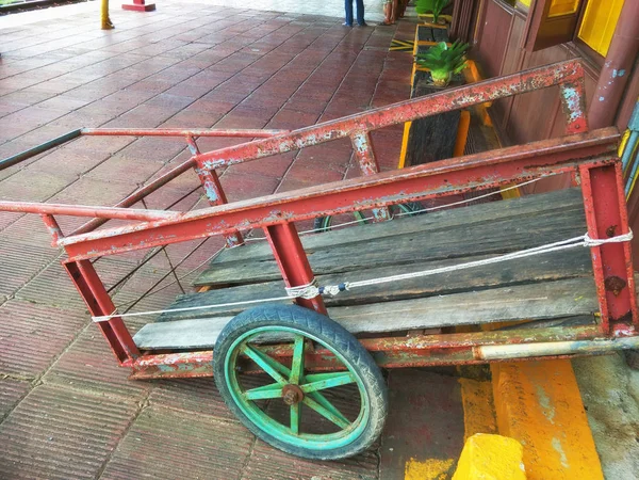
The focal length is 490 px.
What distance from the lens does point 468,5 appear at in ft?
26.3

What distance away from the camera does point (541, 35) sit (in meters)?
2.92

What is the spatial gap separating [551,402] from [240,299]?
1.51 meters

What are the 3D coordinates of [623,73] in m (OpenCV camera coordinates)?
(1.40, -0.77, 2.25)

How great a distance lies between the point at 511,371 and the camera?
2211 mm

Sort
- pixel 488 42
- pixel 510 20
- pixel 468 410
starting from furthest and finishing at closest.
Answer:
pixel 488 42 > pixel 510 20 > pixel 468 410

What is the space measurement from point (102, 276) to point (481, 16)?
624cm

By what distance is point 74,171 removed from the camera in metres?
4.70

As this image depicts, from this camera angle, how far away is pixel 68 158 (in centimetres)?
496

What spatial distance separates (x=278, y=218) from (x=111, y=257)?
2.32 m

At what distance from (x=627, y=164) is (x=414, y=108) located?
1071 mm

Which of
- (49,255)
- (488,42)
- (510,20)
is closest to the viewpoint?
(49,255)

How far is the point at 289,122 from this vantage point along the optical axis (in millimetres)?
5891

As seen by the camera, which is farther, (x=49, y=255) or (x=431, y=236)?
(x=49, y=255)

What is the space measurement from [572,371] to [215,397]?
169 centimetres

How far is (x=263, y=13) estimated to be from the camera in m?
12.8

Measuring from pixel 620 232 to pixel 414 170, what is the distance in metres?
0.62

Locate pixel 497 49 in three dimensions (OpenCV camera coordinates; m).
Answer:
(2.07, -2.21, 5.65)

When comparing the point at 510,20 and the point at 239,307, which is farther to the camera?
the point at 510,20

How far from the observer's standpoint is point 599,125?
240 cm

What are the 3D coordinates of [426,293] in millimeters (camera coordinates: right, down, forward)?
(466, 234, 2119)

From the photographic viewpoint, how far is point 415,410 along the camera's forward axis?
2.30 metres

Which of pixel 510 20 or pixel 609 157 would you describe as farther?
pixel 510 20
